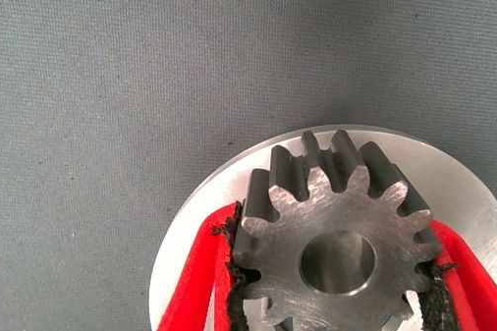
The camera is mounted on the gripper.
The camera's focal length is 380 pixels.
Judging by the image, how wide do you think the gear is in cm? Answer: Around 3.9 cm.
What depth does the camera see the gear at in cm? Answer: Around 8.0 cm.
